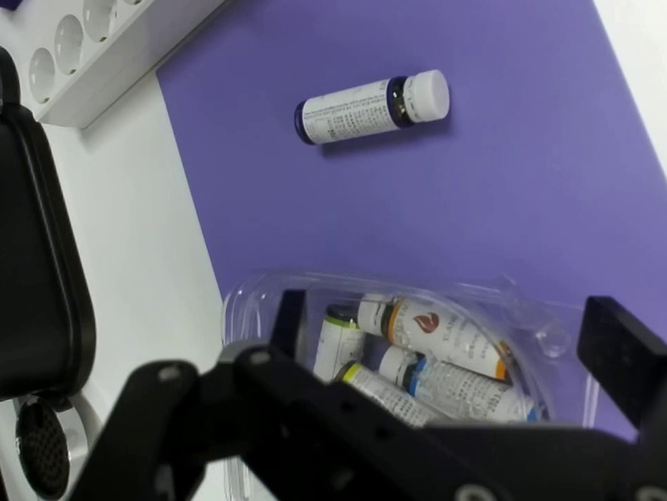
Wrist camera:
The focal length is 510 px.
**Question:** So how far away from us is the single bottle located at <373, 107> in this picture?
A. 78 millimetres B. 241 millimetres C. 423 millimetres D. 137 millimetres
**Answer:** B

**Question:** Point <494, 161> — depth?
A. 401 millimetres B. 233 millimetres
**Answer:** B

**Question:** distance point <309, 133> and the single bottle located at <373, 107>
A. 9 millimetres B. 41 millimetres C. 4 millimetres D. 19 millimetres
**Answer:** B

